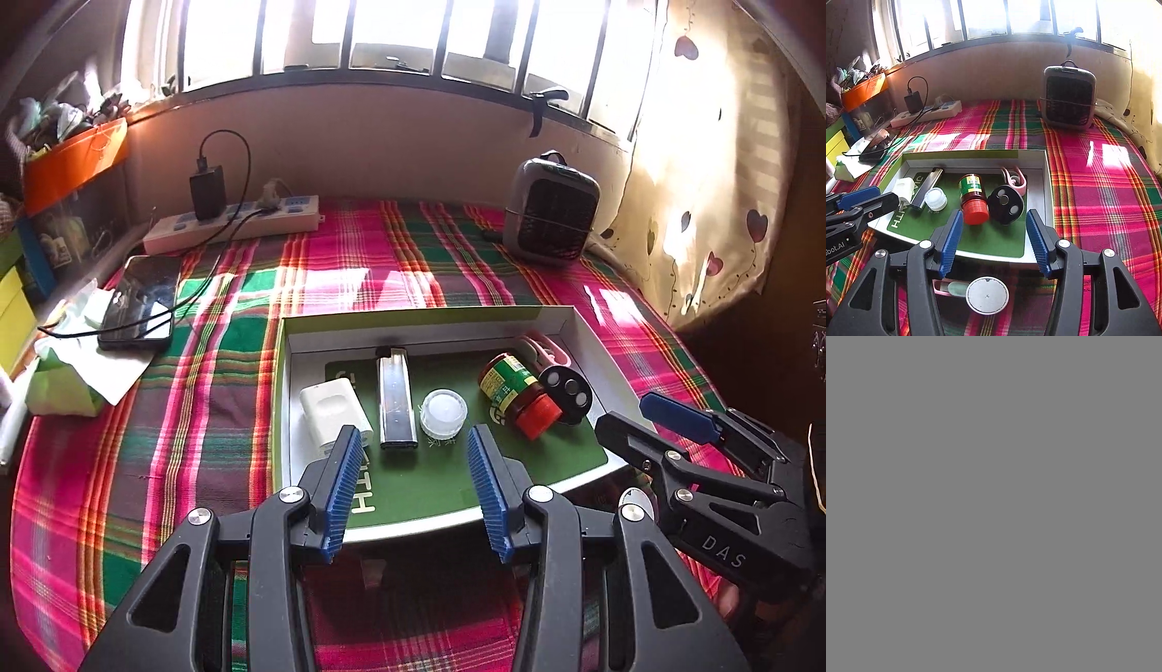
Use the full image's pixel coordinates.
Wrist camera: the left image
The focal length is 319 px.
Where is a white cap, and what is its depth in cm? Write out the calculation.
Pixel: (442, 412)
Edges: (431, 438), (453, 392)
Apparent size = √((453 - 431)² + (438 - 392)²) = 51 px
True size ≈ 3.2 cm
Distance from the camera = focal length × true size / apparent size = 319 × 3.2 / 51 = 20.0 cm
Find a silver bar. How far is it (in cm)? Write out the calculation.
Pixel: (394, 400)
Edges: (379, 399), (410, 397)
Apparent size = √((410 - 379)² + (399 - 397)²) = 31 px
True size ≈ 2.0 cm
Distance from the camera = focal length × true size / apparent size = 319 × 2.0 / 31 = 20.6 cm
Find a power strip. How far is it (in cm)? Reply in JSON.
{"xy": [277, 221], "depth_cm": 35.0}
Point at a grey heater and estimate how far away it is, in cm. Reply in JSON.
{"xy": [552, 220], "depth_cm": 34.2}
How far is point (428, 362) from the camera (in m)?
0.239
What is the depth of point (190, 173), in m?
0.368
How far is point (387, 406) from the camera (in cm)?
19.4
